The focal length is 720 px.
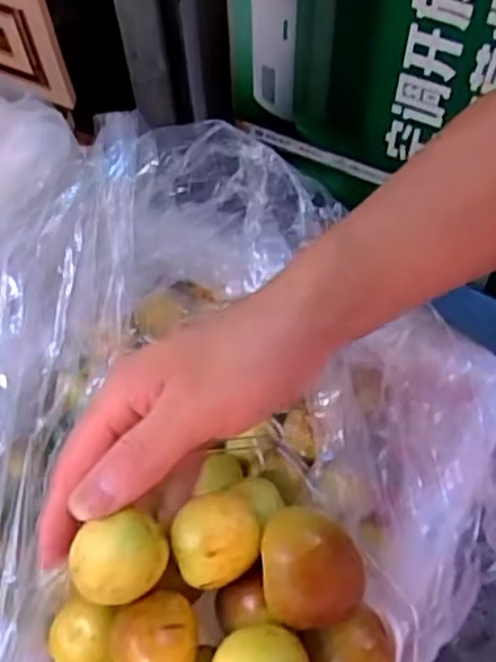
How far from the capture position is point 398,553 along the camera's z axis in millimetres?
397

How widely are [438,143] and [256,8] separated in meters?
0.39

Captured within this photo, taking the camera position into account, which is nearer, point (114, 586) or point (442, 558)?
point (114, 586)

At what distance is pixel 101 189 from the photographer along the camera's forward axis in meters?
0.41

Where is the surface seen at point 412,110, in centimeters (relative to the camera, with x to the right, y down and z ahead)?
(16.1, -21.4, 68.0)

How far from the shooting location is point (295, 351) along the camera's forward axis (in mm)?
323

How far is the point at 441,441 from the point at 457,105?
1.198 feet

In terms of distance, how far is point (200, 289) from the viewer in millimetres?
509

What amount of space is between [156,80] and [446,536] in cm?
53.0

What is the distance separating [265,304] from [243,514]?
0.289 feet

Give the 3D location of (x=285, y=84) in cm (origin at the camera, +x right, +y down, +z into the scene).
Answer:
(4.0, -25.9, 73.2)

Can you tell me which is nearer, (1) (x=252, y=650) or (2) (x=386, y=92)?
(1) (x=252, y=650)

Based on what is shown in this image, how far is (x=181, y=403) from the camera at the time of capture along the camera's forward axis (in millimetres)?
300

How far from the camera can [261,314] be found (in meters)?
0.32

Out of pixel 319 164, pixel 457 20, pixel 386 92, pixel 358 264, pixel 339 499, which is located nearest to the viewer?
pixel 358 264

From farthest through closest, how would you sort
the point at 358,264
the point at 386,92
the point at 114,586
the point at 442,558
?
the point at 386,92 → the point at 442,558 → the point at 358,264 → the point at 114,586

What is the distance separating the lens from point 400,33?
2.017ft

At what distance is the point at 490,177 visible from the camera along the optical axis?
14.50 inches

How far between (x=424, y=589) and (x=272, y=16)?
0.52 metres

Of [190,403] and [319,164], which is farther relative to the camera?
[319,164]

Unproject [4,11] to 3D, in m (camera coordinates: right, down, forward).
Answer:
(-0.275, -0.359, 0.770)

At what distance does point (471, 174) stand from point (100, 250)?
0.21 metres

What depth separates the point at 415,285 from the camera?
0.37 metres
